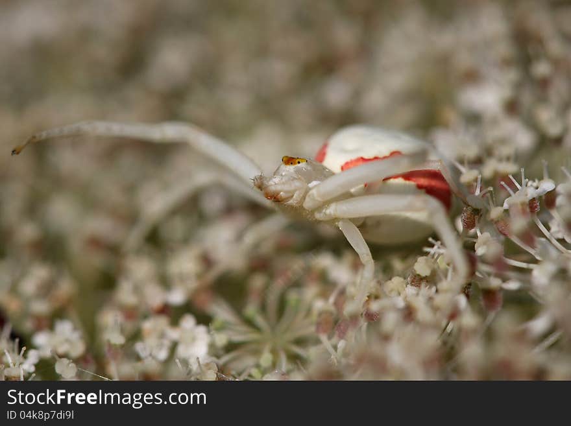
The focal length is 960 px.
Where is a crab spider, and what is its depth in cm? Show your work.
Pixel: (333, 186)
Edge pixels: (35, 134), (479, 205)
Size in pixels = sqrt((479 - 35)^2 + (205 - 134)^2) = 450 px
Actual size ≈ 1.8 cm
Distance from the camera = focal length * actual size / size in pixels = 960 * 1.8 / 450 = 3.8 cm
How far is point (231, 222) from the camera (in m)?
0.049
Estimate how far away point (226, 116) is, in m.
0.053
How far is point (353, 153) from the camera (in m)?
0.039
